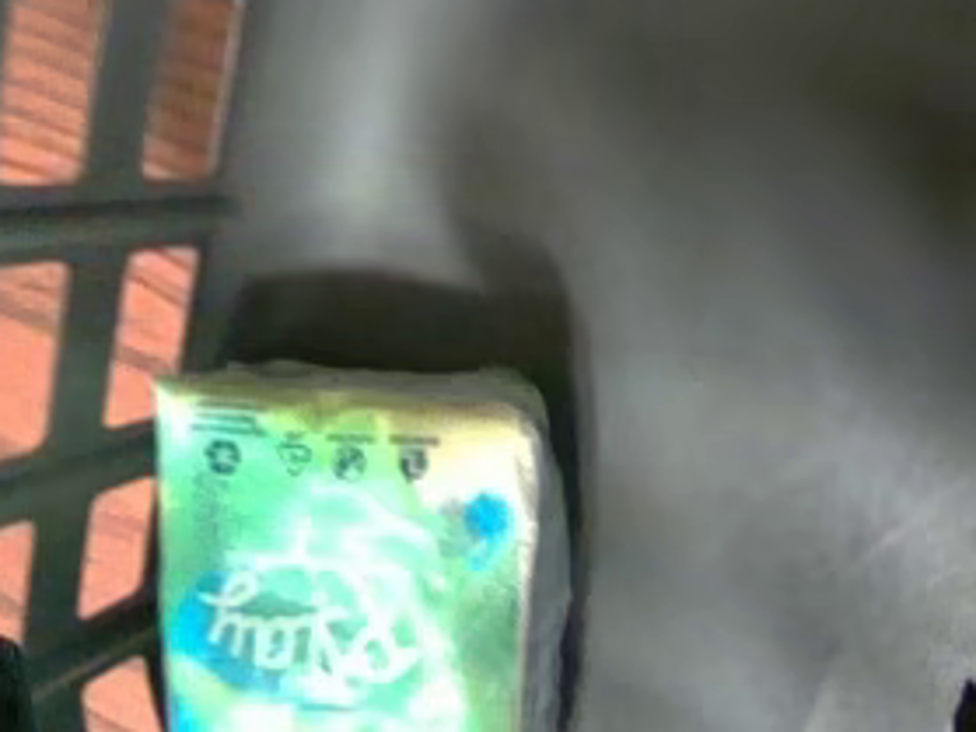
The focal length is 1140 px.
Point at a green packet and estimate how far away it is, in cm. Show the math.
Position in the image: (365, 586)
Edge pixels: (166, 647), (557, 647)
Size in the image = 557 − 166 = 391 px
Physical size ≈ 5.3 cm
Distance from the camera = focal length × physical size ÷ size in the image = 1140 × 5.3 ÷ 391 = 15.5 cm
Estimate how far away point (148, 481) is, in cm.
16.8
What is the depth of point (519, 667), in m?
0.15
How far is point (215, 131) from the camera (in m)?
0.15
